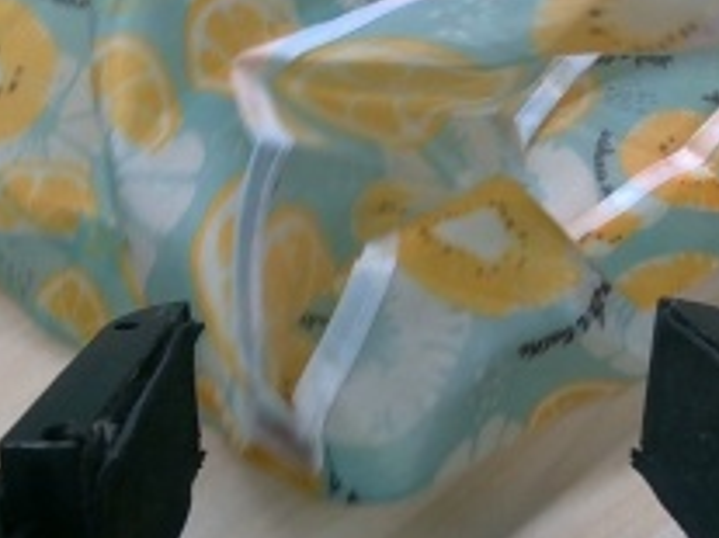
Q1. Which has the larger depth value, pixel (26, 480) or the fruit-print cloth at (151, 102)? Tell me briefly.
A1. The fruit-print cloth at (151, 102), I'd say.

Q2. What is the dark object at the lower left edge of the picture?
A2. It is one of the gripper's black fingers.

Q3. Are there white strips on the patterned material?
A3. Yes, there are several.

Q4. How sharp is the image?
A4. The image is rather blurry and low in detail.

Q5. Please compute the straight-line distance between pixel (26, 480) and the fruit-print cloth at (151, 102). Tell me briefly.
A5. Around 13.7 cm.

